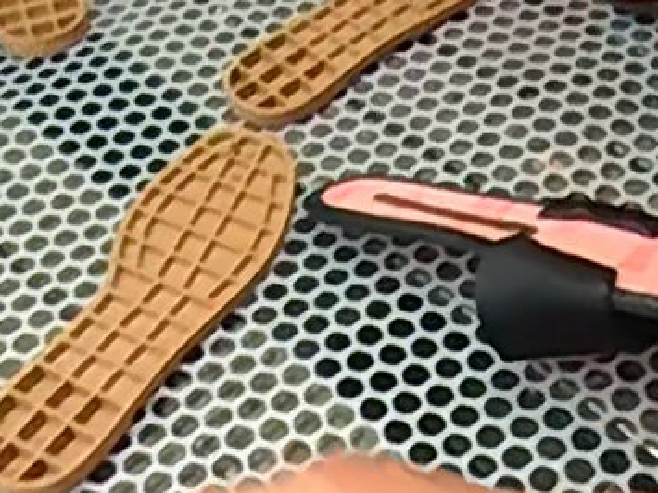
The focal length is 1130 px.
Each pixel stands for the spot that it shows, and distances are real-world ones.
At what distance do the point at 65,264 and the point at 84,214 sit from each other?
0.116 feet

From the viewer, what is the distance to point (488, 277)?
47.1cm

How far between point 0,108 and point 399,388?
11.84 inches

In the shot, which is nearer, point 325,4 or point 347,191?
point 347,191

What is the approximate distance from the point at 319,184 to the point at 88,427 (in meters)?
0.18

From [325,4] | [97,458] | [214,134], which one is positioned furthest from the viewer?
[325,4]

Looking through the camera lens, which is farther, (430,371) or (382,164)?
(382,164)

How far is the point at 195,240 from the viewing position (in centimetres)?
56.4

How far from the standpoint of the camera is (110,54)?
67.5 centimetres

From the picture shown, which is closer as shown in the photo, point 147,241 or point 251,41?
point 147,241

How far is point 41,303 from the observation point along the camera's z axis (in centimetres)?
55.5

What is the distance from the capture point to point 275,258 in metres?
0.56

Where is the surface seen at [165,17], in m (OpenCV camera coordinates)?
(-0.099, -0.139, 0.691)

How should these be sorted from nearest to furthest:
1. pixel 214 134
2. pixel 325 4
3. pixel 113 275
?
pixel 113 275
pixel 214 134
pixel 325 4

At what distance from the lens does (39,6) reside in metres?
0.70

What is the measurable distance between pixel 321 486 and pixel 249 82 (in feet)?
1.21

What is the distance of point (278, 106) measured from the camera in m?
0.63

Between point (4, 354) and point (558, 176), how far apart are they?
0.28 m

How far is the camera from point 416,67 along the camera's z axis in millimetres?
642

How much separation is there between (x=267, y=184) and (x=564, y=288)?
20.0 centimetres

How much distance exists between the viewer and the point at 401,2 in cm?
66.8

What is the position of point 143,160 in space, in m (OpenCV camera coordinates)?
(-0.101, -0.047, 0.617)

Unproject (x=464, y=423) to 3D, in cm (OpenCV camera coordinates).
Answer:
(5.8, 7.6, 48.2)
